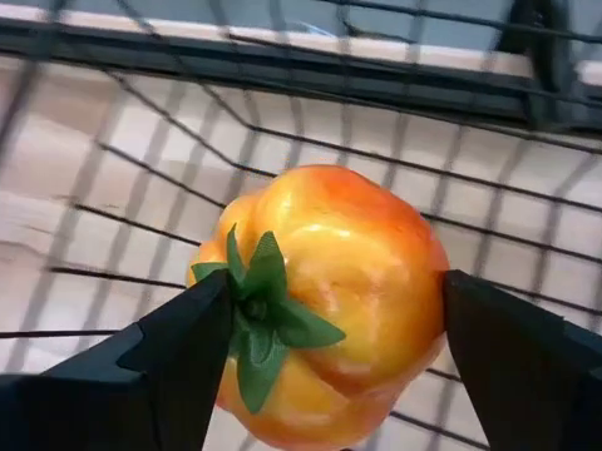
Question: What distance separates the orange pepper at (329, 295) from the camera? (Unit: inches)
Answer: 3.7 in

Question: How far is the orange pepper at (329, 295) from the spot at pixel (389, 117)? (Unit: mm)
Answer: 160 mm

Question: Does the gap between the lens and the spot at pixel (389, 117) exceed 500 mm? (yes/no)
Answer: No

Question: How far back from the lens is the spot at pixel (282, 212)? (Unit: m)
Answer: 0.103 m

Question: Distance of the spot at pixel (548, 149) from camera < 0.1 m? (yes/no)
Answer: No

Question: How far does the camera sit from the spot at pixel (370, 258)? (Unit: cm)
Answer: 9.6 cm

